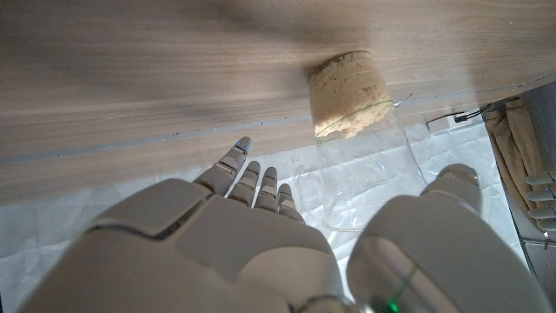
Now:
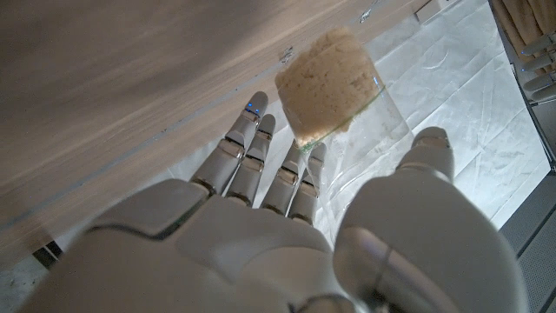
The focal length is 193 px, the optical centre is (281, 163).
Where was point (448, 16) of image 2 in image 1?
[454, 136]
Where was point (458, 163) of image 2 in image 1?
hidden
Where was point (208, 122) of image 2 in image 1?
[220, 144]
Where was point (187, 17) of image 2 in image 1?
[257, 26]
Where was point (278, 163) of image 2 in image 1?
hidden
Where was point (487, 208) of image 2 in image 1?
out of view
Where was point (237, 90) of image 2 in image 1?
[261, 124]
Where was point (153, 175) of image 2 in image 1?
[138, 177]
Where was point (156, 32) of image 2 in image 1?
[222, 26]
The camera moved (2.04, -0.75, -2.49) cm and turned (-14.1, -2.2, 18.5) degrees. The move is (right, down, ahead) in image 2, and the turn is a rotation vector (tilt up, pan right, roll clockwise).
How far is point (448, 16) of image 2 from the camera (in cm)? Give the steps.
Same point in image 1: (454, 136)
Lens distortion: small, but non-square pixels can throw off triangulation
Depth by eye ≈ 72.6 cm
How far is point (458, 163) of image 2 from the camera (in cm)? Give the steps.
Same point in image 1: hidden, so can't triangulate
Depth by eye ≈ 71.3 cm
